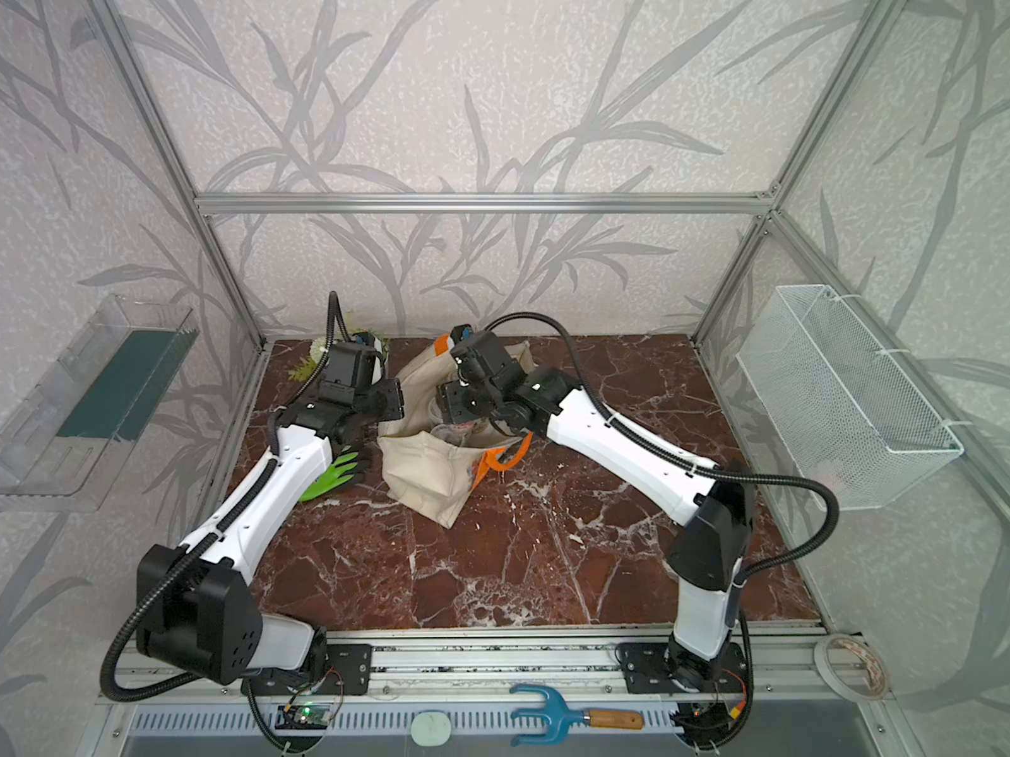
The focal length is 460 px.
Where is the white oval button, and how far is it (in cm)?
(428, 728), 68.0 cm
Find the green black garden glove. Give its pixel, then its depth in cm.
(334, 476), 96.1 cm
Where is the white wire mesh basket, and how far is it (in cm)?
(870, 446), 62.2 cm
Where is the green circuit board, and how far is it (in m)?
(296, 716), 0.723 m
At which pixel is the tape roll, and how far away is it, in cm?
(821, 662), 74.8 cm
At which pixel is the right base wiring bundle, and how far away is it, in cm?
(707, 727), 73.3 cm
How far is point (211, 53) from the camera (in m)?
0.77
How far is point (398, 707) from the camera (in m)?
0.72
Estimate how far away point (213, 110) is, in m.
0.84
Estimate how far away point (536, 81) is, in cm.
81.2
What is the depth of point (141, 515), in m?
0.83
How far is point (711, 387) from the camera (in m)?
1.14
